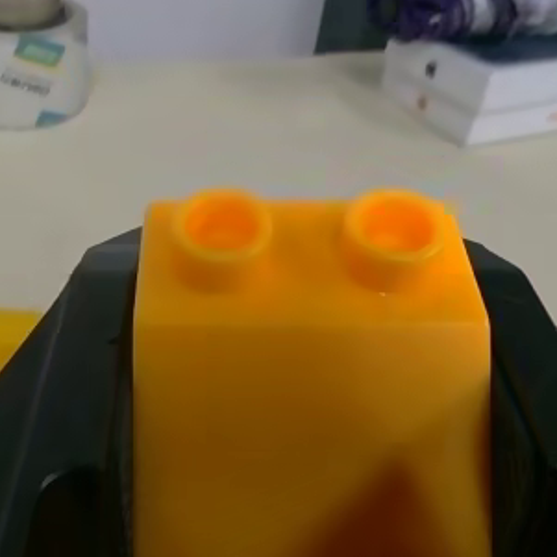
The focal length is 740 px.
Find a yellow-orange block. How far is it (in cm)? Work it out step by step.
Location: (311, 337)
Edges: (134, 400), (487, 400)
Span in pixels = 487 - 134 = 353 px
Real span ~ 3.2 cm
Distance = focal length * real span / span in pixels = 740 * 3.2 / 353 = 6.7 cm
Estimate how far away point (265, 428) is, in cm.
6.6
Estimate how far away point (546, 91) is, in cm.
48.5
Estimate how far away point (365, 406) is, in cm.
6.6
